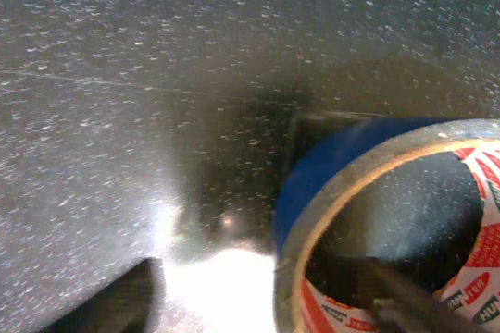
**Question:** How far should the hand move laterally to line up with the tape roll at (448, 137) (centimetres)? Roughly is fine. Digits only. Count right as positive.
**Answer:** 5

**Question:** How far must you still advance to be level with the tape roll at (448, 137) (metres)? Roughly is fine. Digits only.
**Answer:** 0.01

